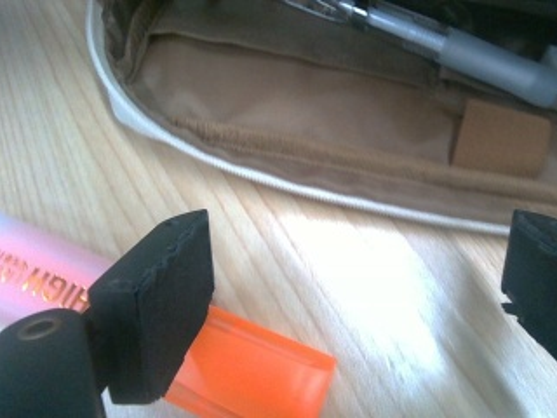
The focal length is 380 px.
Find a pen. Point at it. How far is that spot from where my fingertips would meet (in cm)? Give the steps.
Where the fingertips would meet: pixel (354, 230), depth ≈ 11.2 cm
Pen: pixel (470, 56), depth ≈ 12.5 cm
Forward = object depth - fingertip depth = 12.5 - 11.2 = 1.3 cm
Right of the fingertips ≈ 4.0 cm
Down from the fingertips ≈ -5.7 cm
Distance = √(forward² + right² + down²) = √(1.3² + 4.0² + (-5.7)²) = 7.1 cm
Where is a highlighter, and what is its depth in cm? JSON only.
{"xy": [249, 373], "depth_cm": 9.1}
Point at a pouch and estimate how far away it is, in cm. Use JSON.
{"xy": [282, 93], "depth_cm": 13.2}
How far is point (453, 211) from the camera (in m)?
0.113
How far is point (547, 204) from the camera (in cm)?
11.4
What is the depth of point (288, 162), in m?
0.119
